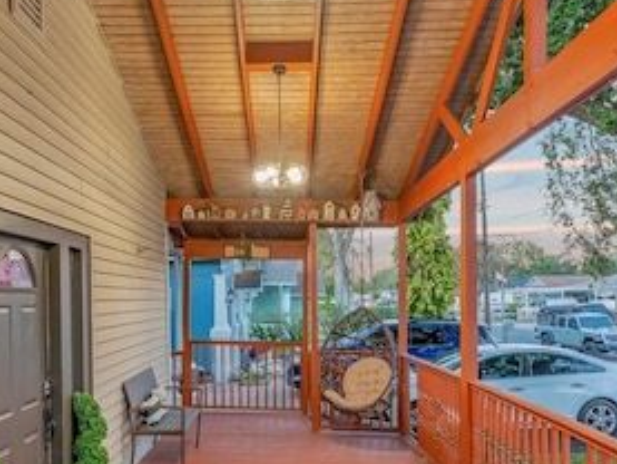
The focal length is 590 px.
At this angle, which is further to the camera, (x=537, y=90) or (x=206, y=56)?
(x=206, y=56)

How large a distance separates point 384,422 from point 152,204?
3.84 meters

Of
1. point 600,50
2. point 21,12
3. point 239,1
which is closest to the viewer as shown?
point 600,50

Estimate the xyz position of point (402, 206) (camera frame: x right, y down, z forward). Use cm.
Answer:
(112, -27, 742)

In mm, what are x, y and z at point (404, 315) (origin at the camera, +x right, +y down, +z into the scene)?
(1118, 1038, 7069)

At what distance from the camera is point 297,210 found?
7.41 meters

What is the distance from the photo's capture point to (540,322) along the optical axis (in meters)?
15.5

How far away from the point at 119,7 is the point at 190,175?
2.64 meters

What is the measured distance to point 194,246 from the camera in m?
9.04

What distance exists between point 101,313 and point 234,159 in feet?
9.45

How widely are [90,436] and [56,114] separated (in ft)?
7.28

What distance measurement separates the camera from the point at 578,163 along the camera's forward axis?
267 inches

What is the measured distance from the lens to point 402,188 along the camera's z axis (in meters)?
7.49

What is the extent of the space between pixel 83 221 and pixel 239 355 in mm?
10107

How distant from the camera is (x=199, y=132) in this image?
6427 millimetres

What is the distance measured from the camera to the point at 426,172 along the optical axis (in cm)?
671

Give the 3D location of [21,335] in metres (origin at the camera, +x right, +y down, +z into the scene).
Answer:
(-1.73, 0.63, 3.34)

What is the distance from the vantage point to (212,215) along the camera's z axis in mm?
7461

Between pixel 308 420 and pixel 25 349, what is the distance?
474cm

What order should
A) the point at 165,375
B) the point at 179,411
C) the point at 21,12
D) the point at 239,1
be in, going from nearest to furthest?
1. the point at 21,12
2. the point at 239,1
3. the point at 179,411
4. the point at 165,375

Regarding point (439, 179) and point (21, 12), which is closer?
point (21, 12)

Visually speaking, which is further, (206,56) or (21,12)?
(206,56)

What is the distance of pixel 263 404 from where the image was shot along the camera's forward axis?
339 inches
